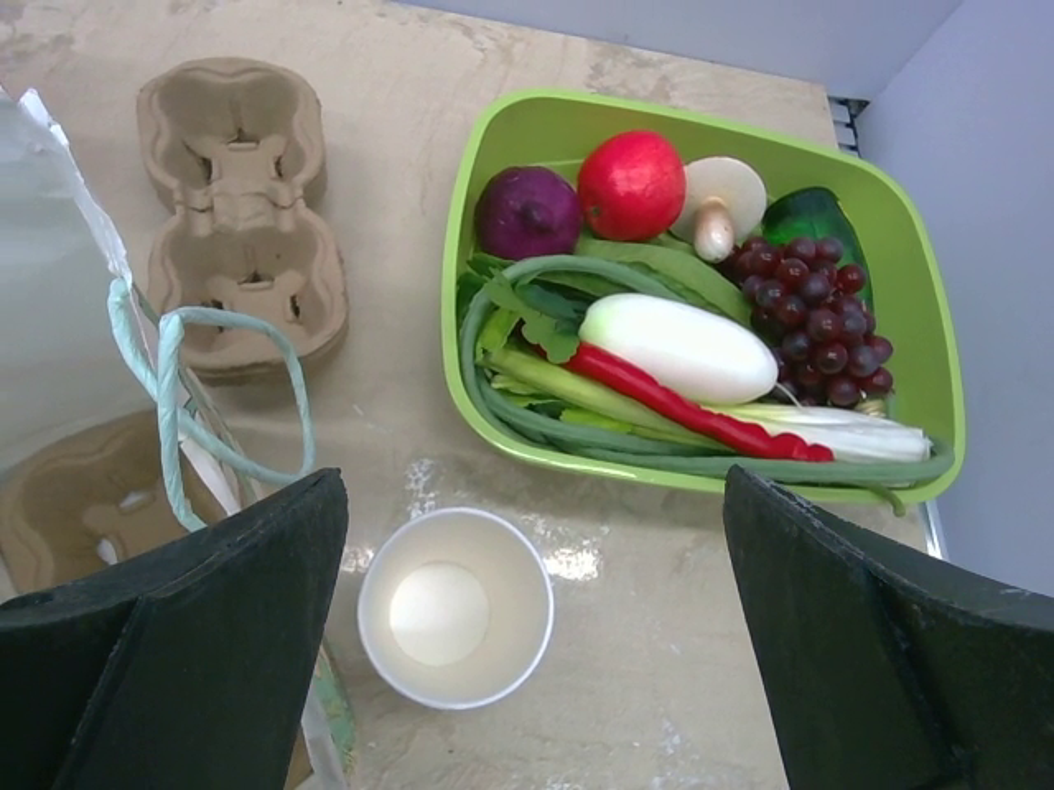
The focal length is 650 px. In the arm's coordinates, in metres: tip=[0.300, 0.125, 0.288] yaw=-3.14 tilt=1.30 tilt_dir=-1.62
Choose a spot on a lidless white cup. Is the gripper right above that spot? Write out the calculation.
Lidless white cup: pixel (455, 599)
Where the gripper would land: (451, 612)
Error right in the picture ≈ 0.002 m
Error up in the picture ≈ 0.007 m
Picture right, in the arm's axes = (cos(yaw), sin(yaw)) = (cos(-3.14), sin(-3.14)) = (-1.000, -0.002)
Picture up, in the arm's axes = (-sin(yaw), cos(yaw)) = (0.002, -1.000)
Move = error right * picture right + error up * picture up = 0.002 * (-1.000, -0.002) + 0.007 * (0.002, -1.000) = (-0.002, -0.007) m
New position = tip + move = (0.300, 0.125) + (-0.002, -0.007) = (0.298, 0.118) m
Length of the move = sqrt((-0.002)^2 + (-0.007)^2) = 0.007 m
Lined up (within 0.02 m)? 0.007 < 0.02, so yes
